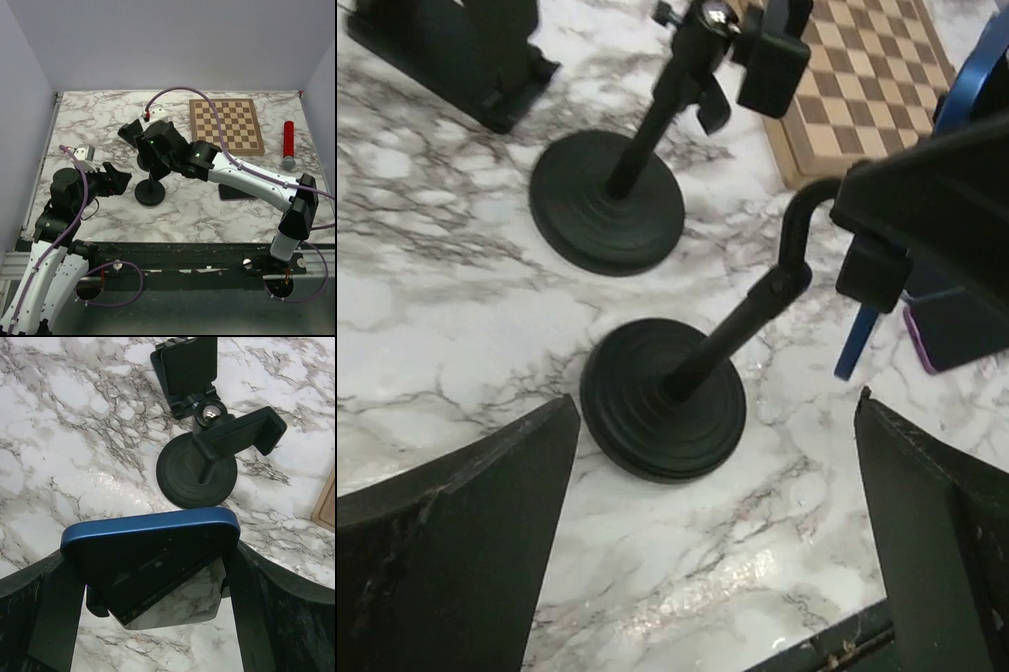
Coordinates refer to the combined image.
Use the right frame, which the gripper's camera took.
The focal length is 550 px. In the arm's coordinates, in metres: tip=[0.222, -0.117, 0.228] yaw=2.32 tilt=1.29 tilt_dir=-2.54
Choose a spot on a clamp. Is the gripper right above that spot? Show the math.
Clamp: pixel (875, 269)
Spot straight below the gripper: (558, 492)
Offset right in the image: about 0.057 m
Offset up in the image: about 0.057 m
Image right, in the arm's axes = (cos(yaw), sin(yaw)) = (cos(2.32), sin(2.32)) = (-0.681, 0.732)
Image up, in the arm's axes = (-sin(yaw), cos(yaw)) = (-0.732, -0.681)
Move = offset right * image right + offset up * image up = 0.057 * (-0.681, 0.732) + 0.057 * (-0.732, -0.681) = (-0.081, 0.003) m
Target = tip + move = (0.222, -0.117) + (-0.081, 0.003) = (0.141, -0.114) m
Distance to move = sqrt((-0.081)^2 + 0.003^2) = 0.081 m
Lined up (within 0.02 m)? 0.081 >= 0.02, so no
